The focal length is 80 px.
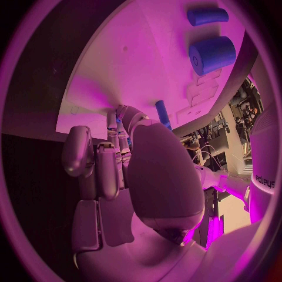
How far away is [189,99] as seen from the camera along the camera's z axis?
0.138m

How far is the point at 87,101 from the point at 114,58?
0.203ft

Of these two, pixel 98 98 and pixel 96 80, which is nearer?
pixel 96 80

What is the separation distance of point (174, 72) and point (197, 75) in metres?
0.041

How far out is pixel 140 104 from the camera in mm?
141

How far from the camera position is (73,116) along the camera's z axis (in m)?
0.116

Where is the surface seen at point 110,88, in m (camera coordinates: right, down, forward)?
(-0.038, -0.056, 0.093)

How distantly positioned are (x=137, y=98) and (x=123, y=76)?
0.044 meters

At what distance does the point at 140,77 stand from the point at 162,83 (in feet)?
0.129

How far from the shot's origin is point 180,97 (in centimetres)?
15.1

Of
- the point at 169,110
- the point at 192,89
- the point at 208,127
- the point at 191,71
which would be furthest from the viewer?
the point at 208,127

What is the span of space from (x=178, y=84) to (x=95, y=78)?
129 millimetres

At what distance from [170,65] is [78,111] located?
0.519 ft

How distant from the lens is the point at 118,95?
109 millimetres

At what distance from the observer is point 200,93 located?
0.116 m

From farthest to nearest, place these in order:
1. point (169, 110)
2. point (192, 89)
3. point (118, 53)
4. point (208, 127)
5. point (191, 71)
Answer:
point (208, 127) > point (169, 110) > point (192, 89) > point (191, 71) > point (118, 53)

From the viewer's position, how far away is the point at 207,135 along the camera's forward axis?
2.182 feet

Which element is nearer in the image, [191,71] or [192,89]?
[191,71]

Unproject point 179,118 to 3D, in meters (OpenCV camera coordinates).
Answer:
(0.136, -0.060, 0.240)

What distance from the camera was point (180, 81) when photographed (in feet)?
0.362

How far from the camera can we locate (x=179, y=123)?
11.56 inches

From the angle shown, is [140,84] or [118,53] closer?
[118,53]

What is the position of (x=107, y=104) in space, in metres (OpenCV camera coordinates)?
(-0.049, -0.046, 0.116)
